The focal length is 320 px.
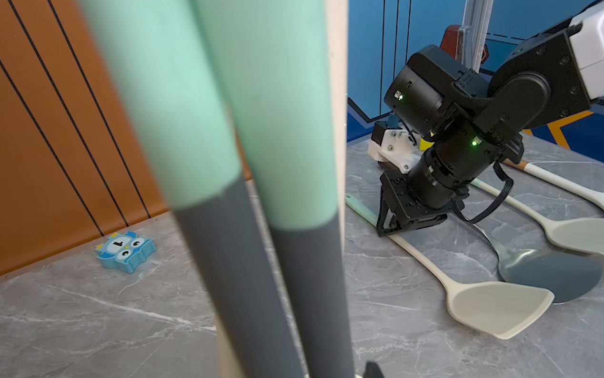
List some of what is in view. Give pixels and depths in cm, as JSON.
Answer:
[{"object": "blue owl toy", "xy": [125, 252], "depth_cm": 47.0}, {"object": "grey ladle", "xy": [549, 271], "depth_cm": 35.4}, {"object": "cream spoon", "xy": [594, 235], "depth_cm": 38.4}]

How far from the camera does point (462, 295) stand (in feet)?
1.185

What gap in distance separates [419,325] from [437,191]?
0.469 ft

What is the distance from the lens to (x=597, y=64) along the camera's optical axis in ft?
0.687

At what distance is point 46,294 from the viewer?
451 mm

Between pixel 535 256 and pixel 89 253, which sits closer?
pixel 535 256

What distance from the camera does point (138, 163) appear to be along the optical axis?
21.39 inches

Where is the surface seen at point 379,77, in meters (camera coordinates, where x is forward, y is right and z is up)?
(0.698, 0.175, 0.230)

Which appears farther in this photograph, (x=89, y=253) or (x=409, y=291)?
(x=89, y=253)

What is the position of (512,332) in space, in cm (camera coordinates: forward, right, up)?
(29.5, 21.1, -13.4)

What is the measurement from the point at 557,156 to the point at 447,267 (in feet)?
1.246

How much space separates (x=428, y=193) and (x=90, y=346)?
1.360 feet

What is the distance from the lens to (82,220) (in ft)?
1.775

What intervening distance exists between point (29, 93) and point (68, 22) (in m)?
0.098

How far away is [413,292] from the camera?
0.379m

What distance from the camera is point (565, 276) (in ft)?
1.114

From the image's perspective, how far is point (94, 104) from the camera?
1.577 feet

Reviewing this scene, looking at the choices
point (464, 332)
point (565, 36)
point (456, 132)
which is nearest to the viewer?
point (565, 36)
